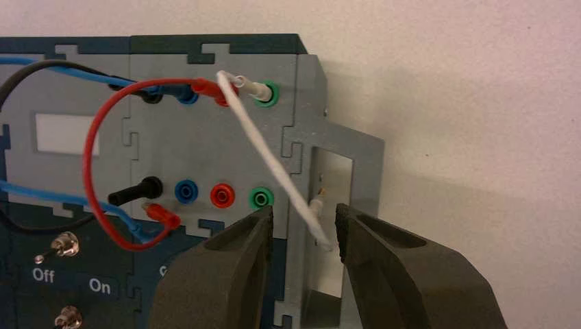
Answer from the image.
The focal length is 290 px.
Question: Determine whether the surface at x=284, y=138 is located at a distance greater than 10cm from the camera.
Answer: yes

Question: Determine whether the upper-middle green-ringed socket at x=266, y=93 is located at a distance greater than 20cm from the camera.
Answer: no

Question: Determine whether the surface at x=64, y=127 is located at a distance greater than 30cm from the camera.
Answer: no

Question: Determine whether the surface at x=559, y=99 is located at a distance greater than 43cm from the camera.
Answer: no

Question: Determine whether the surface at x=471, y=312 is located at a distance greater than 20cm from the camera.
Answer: no

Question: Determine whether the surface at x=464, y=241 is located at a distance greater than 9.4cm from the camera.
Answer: yes

